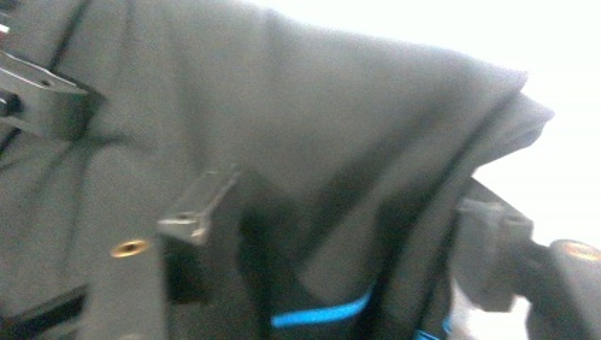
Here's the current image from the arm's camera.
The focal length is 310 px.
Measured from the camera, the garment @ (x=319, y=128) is 94 mm away.
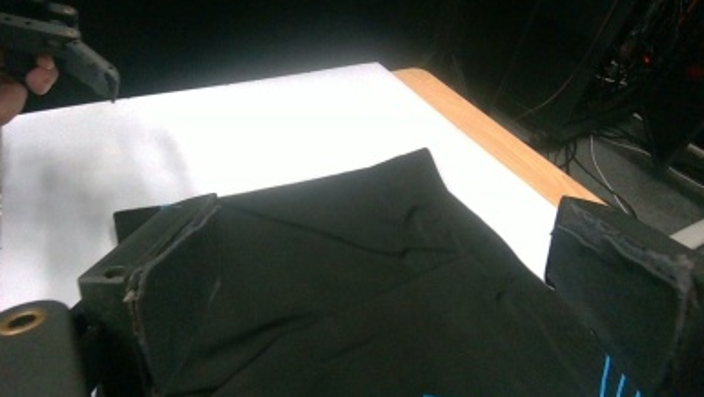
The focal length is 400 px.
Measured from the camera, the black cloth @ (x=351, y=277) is 328 mm away.
